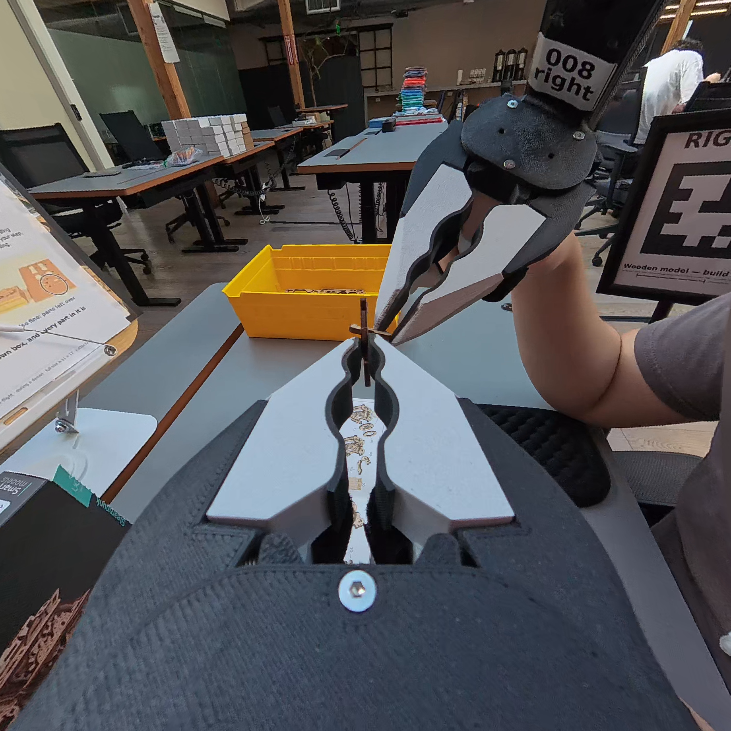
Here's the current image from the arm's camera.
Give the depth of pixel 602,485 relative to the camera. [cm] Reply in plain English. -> In this image, the depth of pixel 602,485 is roughly 33.4 centimeters.
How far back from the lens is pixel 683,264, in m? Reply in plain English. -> Measured from the camera, pixel 683,264 is 0.594 meters away.
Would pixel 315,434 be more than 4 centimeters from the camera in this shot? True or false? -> true
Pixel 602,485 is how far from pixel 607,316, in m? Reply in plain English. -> Measured in 3D, the distance from pixel 607,316 to pixel 602,485 is 1.982 meters.
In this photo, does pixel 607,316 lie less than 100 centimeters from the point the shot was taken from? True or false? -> false
